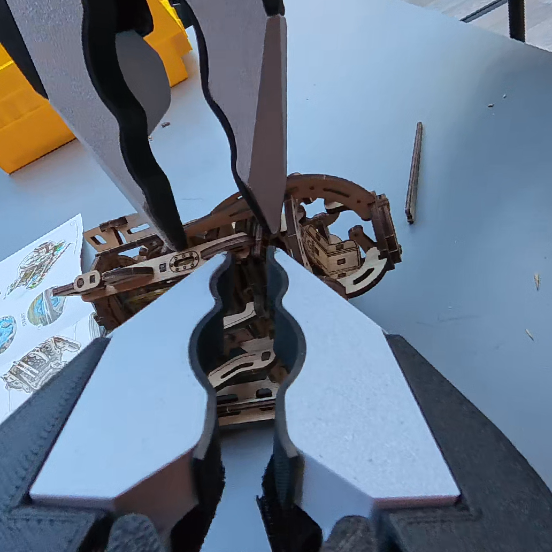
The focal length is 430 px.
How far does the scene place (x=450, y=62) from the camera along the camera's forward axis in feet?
1.132

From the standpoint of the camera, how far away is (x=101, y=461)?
0.067 metres

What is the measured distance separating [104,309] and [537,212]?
0.210 metres

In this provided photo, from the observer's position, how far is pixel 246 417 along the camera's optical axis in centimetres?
18.0

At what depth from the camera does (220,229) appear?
169 mm

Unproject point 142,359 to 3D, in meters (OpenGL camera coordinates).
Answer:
(-0.028, -0.018, -0.087)

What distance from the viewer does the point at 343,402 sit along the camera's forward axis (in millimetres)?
79

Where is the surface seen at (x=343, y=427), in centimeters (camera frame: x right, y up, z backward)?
(1.1, -2.7, -7.4)

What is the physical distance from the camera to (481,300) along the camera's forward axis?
0.200 metres

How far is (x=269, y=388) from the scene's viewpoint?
0.177m

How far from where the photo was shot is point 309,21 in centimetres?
51.8

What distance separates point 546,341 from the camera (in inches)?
6.97

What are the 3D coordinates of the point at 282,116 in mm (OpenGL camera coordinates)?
(1, 47, -131)

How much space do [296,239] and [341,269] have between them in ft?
0.074

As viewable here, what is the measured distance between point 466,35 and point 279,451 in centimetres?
39.4
